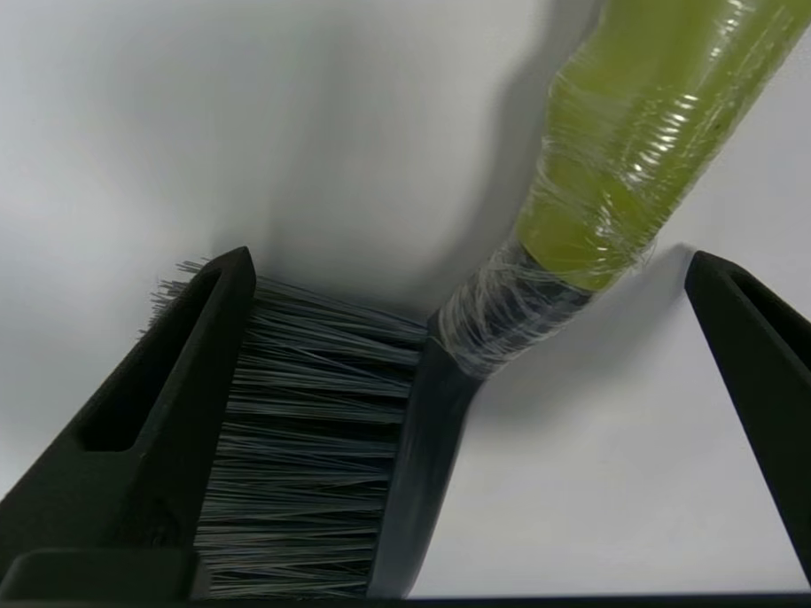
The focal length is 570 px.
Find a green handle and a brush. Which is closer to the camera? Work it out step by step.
Green handle: pixel (658, 86), depth ~ 8.3 cm
Brush: pixel (358, 380), depth ~ 12.0 cm
Depths: 8.3 < 12.0
Closer to the camera: green handle
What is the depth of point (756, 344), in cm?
9.5
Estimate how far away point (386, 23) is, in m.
0.11
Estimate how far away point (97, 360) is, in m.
0.18
